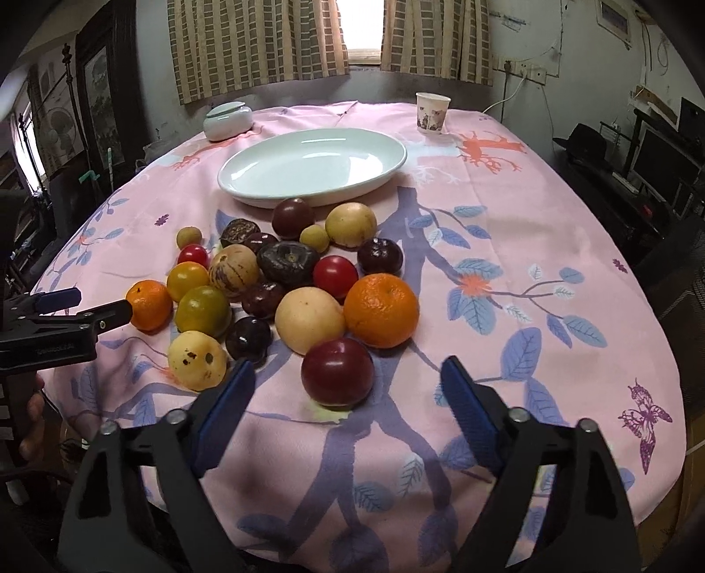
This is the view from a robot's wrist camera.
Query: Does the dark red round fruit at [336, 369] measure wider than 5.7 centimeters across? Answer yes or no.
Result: No
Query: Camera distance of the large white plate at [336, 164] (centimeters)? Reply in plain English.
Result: Seen from the camera, the large white plate at [336, 164] lies at a depth of 35.8 centimeters.
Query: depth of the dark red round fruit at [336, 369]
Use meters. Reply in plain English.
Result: In this image, the depth of the dark red round fruit at [336, 369] is roughly 0.129 meters.
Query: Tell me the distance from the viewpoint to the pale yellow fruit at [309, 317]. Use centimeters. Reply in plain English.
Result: Looking through the camera, the pale yellow fruit at [309, 317] is about 15.7 centimeters away.
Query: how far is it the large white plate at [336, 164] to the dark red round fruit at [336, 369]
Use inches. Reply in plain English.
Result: A string stretched from the large white plate at [336, 164] to the dark red round fruit at [336, 369] would measure 12.4 inches.
